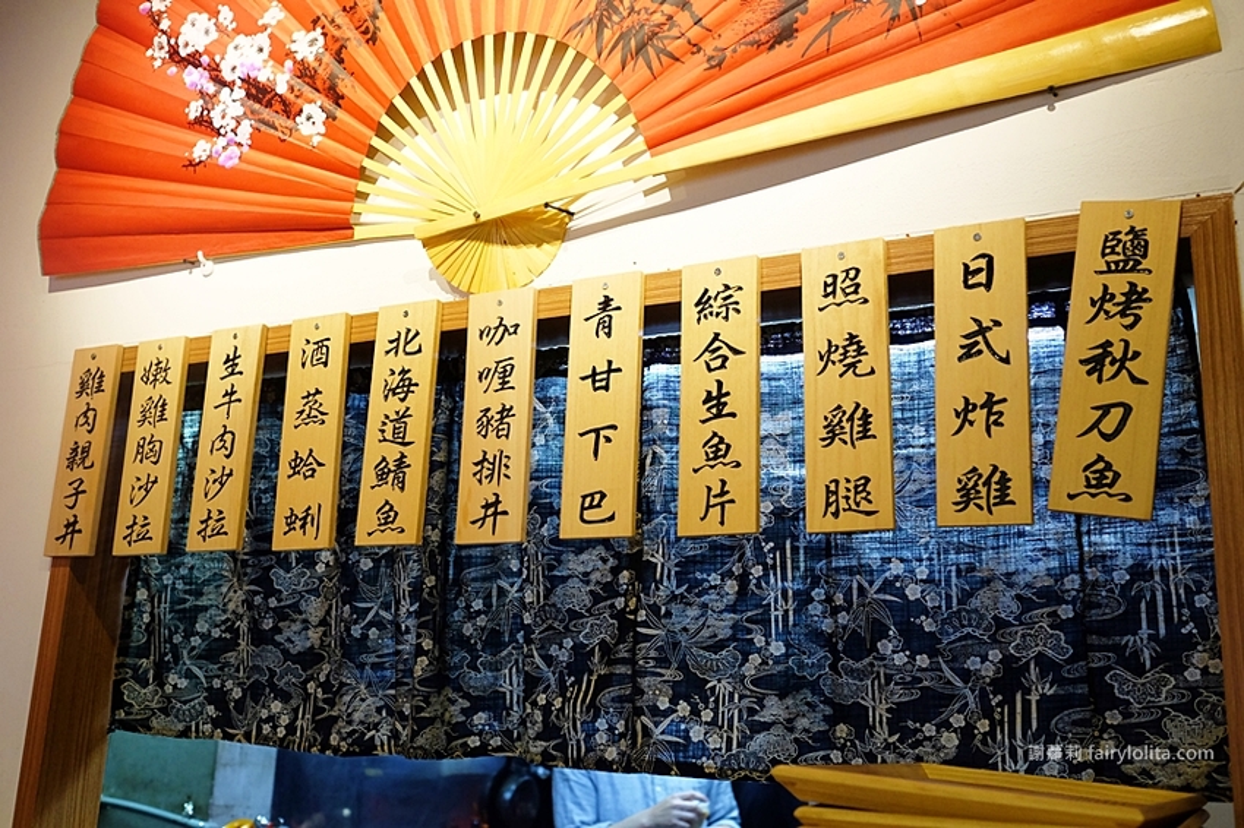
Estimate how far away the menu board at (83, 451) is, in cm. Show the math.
Edges: (100, 346), (68, 557)
True size ≈ 30.8 cm
Apparent size = sqrt((100 - 68)^2 + (557 - 346)^2) = 213 px
Focal length ≈ 1210 px
Depth = focal length * true size / apparent size = 1210 * 30.8 / 213 = 175.0 cm
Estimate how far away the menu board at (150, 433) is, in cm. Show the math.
Edges: (164, 338), (138, 555)
True size ≈ 30.4 cm
Apparent size = sqrt((164 - 138)^2 + (555 - 338)^2) = 219 px
Depth = focal length * true size / apparent size = 1210 * 30.4 / 219 = 168.0 cm
